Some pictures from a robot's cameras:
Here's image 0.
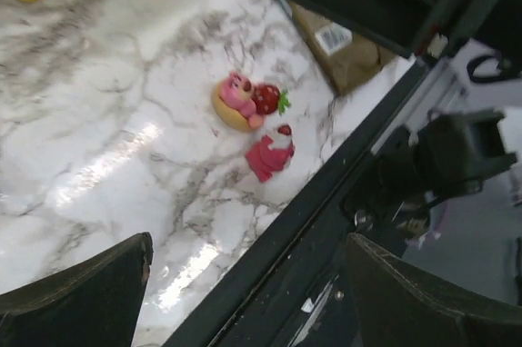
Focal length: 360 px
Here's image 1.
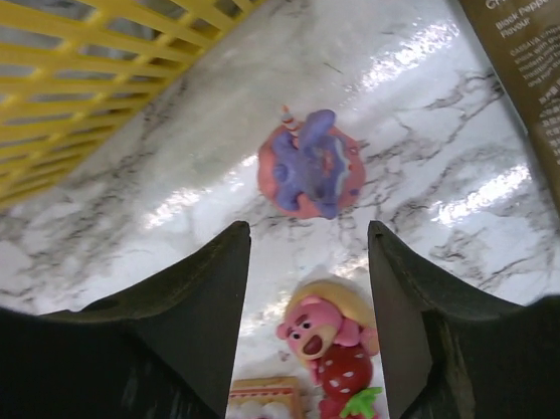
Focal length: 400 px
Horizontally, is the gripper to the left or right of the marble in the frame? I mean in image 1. Left.
